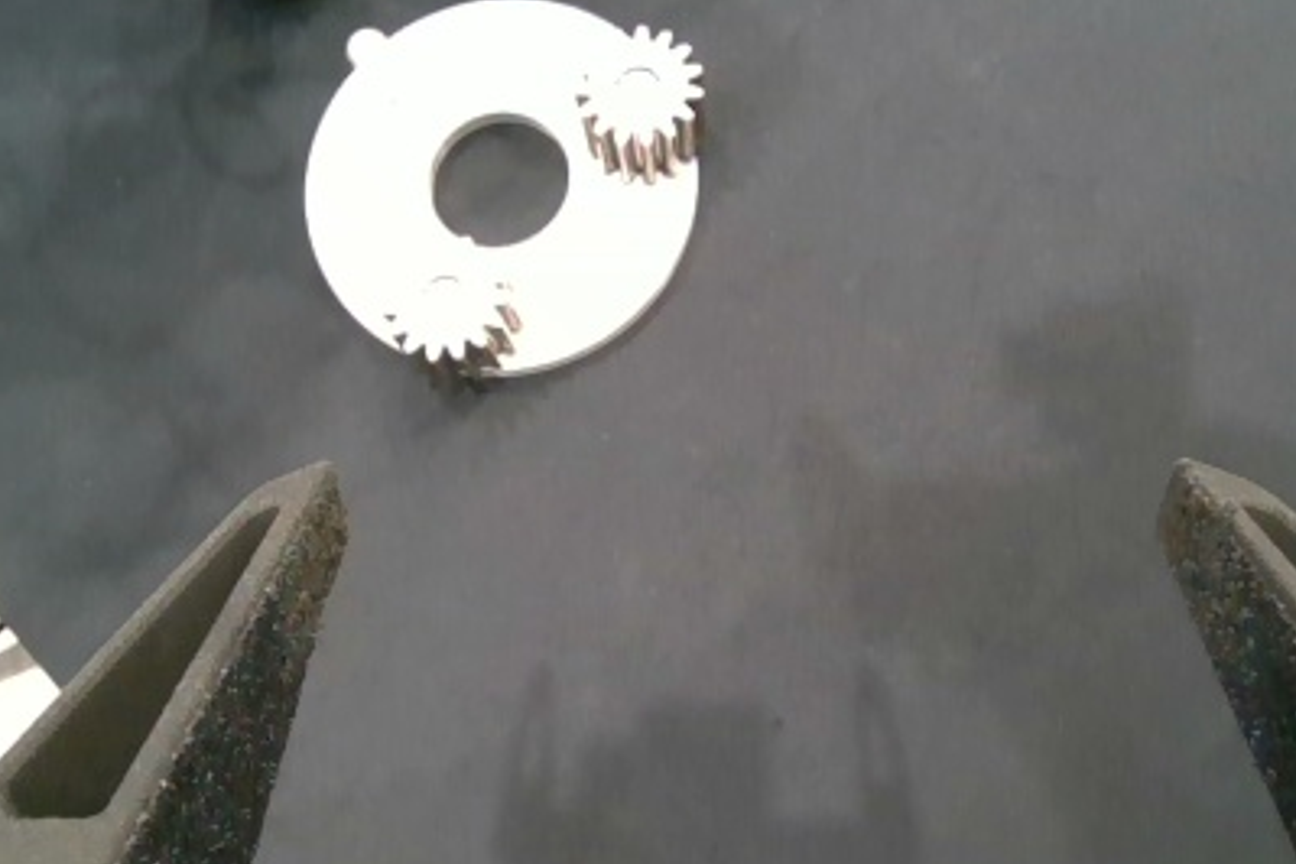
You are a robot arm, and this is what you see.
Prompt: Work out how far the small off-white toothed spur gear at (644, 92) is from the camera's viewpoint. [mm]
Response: In camera coordinates, the small off-white toothed spur gear at (644, 92) has a depth of 349 millimeters.

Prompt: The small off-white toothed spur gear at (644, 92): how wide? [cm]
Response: The physical width of the small off-white toothed spur gear at (644, 92) comes out to 3.9 centimeters.

